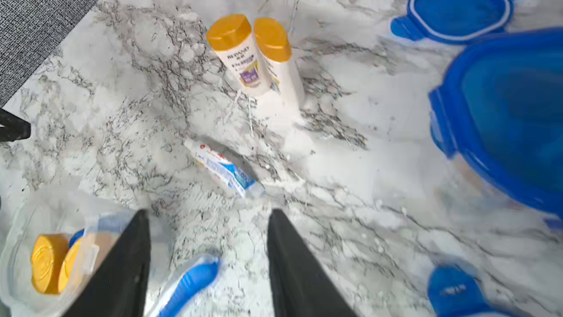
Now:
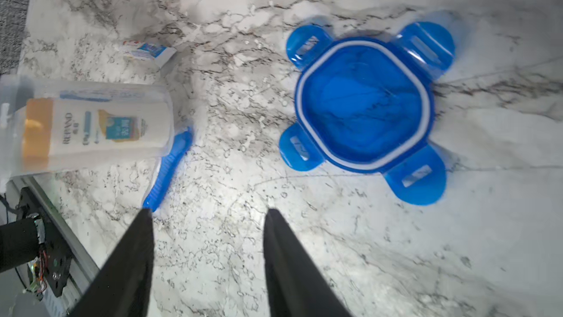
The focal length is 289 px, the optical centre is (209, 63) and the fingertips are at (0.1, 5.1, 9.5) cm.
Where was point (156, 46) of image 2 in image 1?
[245, 174]
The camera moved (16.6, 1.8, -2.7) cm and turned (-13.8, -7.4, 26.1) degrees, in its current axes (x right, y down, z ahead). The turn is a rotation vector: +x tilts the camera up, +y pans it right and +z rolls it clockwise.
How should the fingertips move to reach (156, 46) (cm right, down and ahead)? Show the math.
Match in image 1: (245, 174)
Lens distortion: small
Without the rotation = (245, 174) rotated by (13.8, 7.4, -26.1) degrees = (309, 70)
Parallax in x = 309 − 156 = 153 px
Pixels from centre = 309 − 209 = 100 px
Depth = (focal length × move right − pixels from centre × move ahead) / parallax = (289 × 16.6 − 100 × (-2.7)) / 153 = (4797.4 − (-270)) / 153 = 5067.4 / 153 = 33.1 cm
Right of the camera ≈ -6.1 cm
Down from the camera ≈ -1.8 cm
From the fingertips = (right, down, depth) − fingertips = (-6.1, -1.8, 33.1) − (0.1, 5.1, 9.5) = (-6.2, -6.9, 23.6) cm
Is that point where the fingertips would close? no
